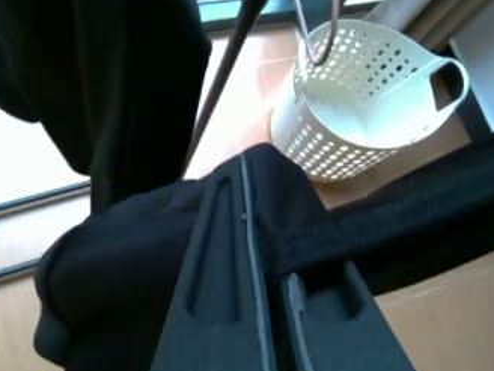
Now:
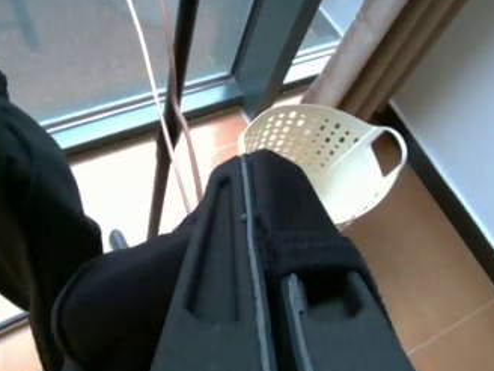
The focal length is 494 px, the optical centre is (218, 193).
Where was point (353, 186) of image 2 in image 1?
[401, 117]
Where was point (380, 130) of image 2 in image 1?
[444, 61]
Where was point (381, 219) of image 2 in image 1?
[420, 160]
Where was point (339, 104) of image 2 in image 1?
[403, 30]
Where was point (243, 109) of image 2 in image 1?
[296, 25]
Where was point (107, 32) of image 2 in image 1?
out of view
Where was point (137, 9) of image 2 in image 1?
out of view
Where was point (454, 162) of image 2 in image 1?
out of view
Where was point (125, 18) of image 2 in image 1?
out of view
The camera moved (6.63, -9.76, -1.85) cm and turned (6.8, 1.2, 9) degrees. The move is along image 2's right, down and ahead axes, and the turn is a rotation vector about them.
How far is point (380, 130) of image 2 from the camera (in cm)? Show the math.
Match in image 1: (444, 61)
Lens distortion: small
Corrected for the turn = (444, 61) rotated by (-6.8, -1.2, -9) degrees = (408, 91)
Parallax in y = 91 - 130 = -39 px
Pixels from centre = 91 - 193 = -102 px
Depth = (focal length * move down - pixels from centre * move ahead) / parallax = (494 * (-9.76) - (-102) * (-1.85)) / (-39) = (-4821.44 - 188.7) / (-39) = -5010.14 / (-39) = 128.5 cm
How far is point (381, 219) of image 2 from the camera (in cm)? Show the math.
Match in image 1: (420, 160)
Lens distortion: small
Corrected for the turn = (420, 160) rotated by (-6.8, -1.2, -9) degrees = (404, 188)
Parallax in y = 188 - 219 = -31 px
Pixels from centre = 188 - 193 = -5 px
Depth = (focal length * move down - pixels from centre * move ahead) / parallax = (494 * (-9.76) - (-5) * (-1.85)) / (-31) = (-4821.44 - 9.25) / (-31) = -4830.69 / (-31) = 155.8 cm
